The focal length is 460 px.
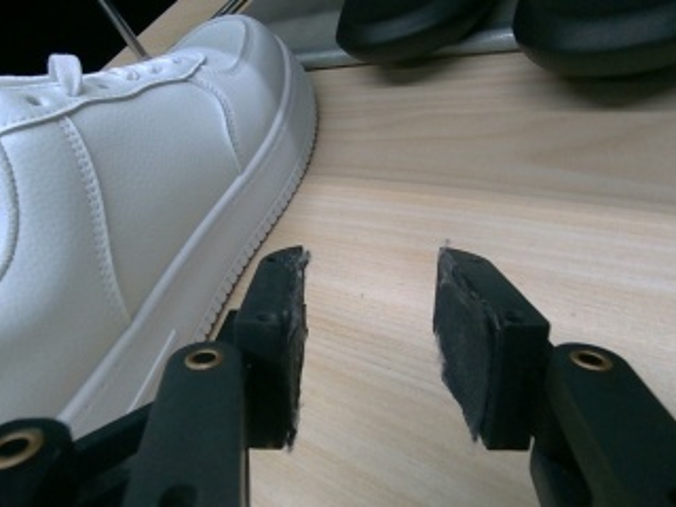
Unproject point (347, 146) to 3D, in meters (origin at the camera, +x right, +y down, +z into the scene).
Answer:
(0.005, -0.055, 0.239)

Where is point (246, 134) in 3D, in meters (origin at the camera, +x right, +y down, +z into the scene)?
(-0.042, -0.054, 0.207)

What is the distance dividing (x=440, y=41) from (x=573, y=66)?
7.5cm

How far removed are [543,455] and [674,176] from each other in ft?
0.433

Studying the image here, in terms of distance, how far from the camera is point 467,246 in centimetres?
17.1

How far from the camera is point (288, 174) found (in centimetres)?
22.5

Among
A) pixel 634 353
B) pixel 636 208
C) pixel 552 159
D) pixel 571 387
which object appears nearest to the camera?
pixel 571 387

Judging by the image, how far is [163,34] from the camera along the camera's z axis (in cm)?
50.1

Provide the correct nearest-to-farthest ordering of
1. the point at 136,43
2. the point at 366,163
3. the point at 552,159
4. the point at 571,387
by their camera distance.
the point at 571,387
the point at 552,159
the point at 366,163
the point at 136,43

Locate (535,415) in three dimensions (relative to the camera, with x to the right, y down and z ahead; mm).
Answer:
(31, 26, 73)

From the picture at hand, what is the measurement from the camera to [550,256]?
155 mm

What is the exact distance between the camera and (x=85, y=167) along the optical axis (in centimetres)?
14.6

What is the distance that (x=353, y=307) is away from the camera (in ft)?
0.570

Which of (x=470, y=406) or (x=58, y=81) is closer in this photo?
(x=470, y=406)

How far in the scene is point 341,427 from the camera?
0.147 metres

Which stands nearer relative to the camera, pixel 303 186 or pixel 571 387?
pixel 571 387

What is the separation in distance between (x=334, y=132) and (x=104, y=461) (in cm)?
21.4

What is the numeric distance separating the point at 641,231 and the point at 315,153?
0.154 m

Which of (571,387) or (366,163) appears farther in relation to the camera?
(366,163)

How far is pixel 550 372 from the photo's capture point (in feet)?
0.222

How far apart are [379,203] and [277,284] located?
0.124 meters

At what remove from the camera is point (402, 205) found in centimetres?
19.7

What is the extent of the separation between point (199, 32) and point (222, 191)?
124 millimetres
